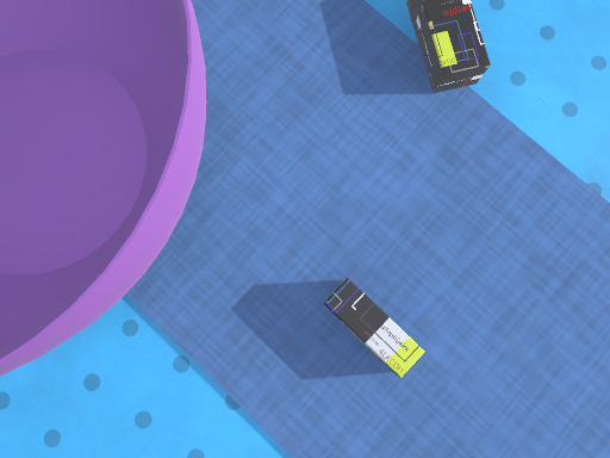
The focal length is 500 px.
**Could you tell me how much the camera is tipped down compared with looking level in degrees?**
Roughly 81 degrees

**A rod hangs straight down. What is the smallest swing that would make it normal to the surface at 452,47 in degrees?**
Roughly 0 degrees

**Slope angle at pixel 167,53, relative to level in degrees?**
Roughly 56 degrees

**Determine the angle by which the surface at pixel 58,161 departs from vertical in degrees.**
Roughly 90 degrees

